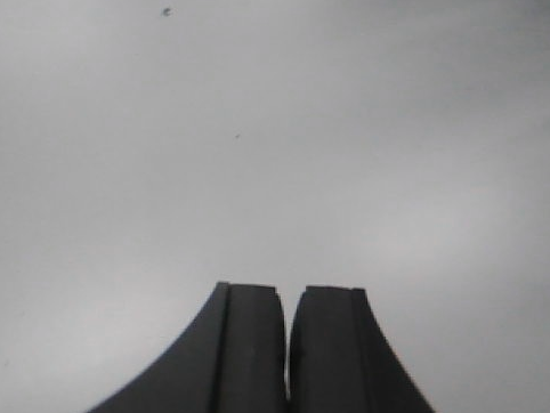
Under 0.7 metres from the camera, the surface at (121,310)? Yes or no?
No

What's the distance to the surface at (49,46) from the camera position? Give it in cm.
Somewhere near 186.3 centimetres.

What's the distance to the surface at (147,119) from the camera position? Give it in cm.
About 123.7 centimetres.

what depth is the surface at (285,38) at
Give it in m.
About 1.635 metres from the camera.

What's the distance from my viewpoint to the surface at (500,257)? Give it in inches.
The depth is 46.1 inches.

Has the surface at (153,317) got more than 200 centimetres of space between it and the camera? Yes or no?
No

